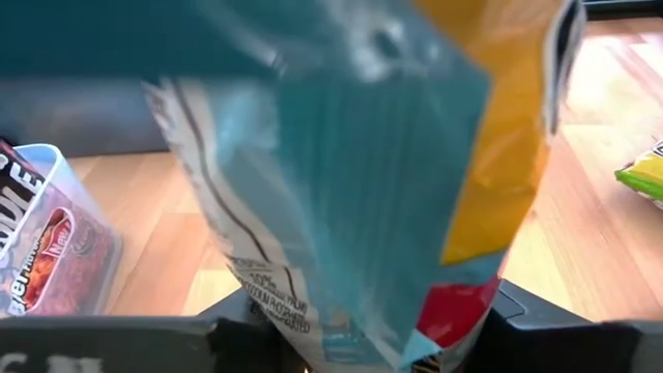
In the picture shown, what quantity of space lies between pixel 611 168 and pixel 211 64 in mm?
318

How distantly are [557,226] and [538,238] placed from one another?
1.9 cm

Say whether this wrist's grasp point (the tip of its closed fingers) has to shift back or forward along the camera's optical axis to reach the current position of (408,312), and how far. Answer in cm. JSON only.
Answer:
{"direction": "back", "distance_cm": 5.0}

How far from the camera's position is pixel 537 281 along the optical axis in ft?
0.674

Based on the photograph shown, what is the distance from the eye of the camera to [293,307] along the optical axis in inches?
2.44

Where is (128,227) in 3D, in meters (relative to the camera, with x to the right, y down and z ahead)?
(-0.163, 0.029, 0.264)

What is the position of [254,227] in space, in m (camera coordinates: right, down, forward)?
(-0.013, 0.006, 0.054)

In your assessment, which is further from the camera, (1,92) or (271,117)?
(1,92)

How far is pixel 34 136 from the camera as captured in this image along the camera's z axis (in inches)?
13.08

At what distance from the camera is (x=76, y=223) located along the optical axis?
0.661 ft

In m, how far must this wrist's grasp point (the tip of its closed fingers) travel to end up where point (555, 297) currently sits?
0.157

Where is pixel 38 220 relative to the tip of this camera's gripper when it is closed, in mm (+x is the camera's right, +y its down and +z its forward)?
(-167, -3, 66)

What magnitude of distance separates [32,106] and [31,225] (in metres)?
0.208

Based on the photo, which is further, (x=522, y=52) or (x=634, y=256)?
(x=634, y=256)

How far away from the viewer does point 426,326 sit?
0.200ft

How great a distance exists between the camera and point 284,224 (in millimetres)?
53

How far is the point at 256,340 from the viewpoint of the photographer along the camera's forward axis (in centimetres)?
4.9

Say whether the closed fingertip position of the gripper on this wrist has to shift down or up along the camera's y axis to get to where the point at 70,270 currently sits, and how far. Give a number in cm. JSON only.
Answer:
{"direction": "down", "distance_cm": 2.8}

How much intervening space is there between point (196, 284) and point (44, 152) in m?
0.121

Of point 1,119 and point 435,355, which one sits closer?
point 435,355

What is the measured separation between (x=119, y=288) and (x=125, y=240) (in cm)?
4.1

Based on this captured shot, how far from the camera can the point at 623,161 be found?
26.4 cm

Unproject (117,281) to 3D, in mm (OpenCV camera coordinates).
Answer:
(-152, 64, 233)

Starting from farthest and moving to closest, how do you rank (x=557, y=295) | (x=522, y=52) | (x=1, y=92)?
(x=1, y=92)
(x=557, y=295)
(x=522, y=52)

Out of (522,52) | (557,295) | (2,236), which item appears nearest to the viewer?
(522,52)

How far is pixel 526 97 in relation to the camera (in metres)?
0.046

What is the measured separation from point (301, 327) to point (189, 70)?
0.048 m
